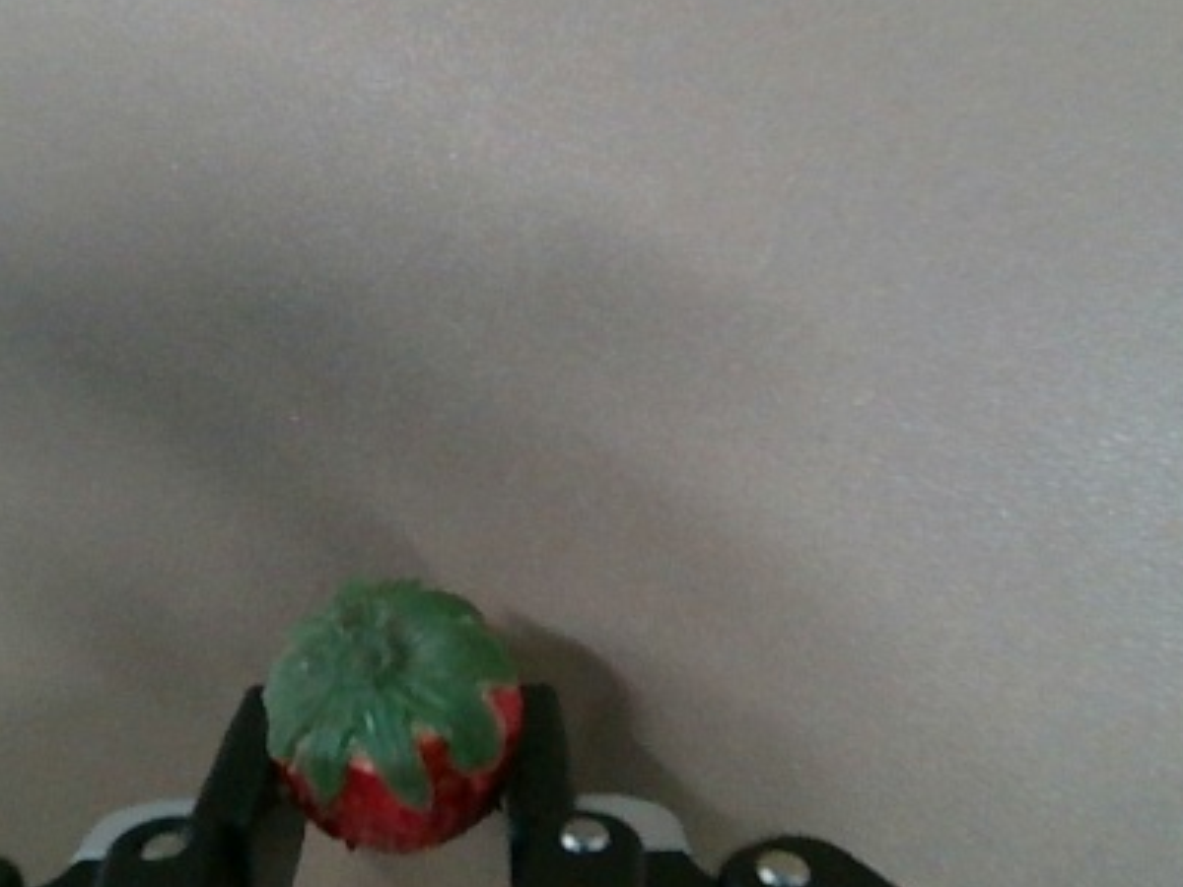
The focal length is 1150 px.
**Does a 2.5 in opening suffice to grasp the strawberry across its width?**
yep

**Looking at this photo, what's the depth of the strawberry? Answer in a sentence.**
Its depth is about 5.4 in.

